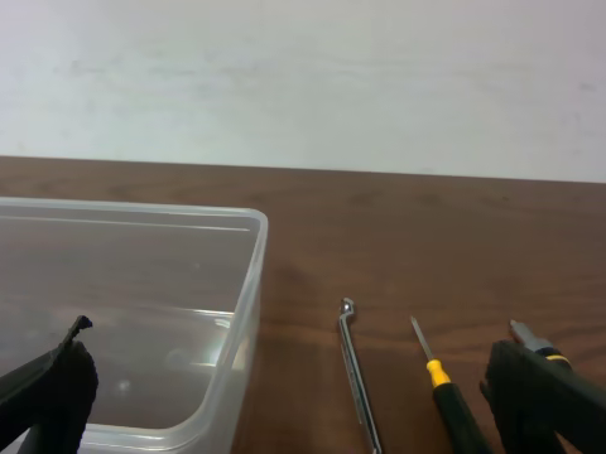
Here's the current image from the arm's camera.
Input: In the actual world, pixel x=548, y=320 is how far from pixel x=65, y=100, in cm? Answer in JSON.
Output: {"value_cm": 67.9}
Input: Is pixel x=397, y=346 or is pixel x=65, y=100 the farther one from the camera? Answer in JSON.
Output: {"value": "pixel x=65, y=100"}
Input: Which is more close to camera, pixel x=431, y=281 or pixel x=250, y=289? Answer in JSON.
Output: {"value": "pixel x=250, y=289"}
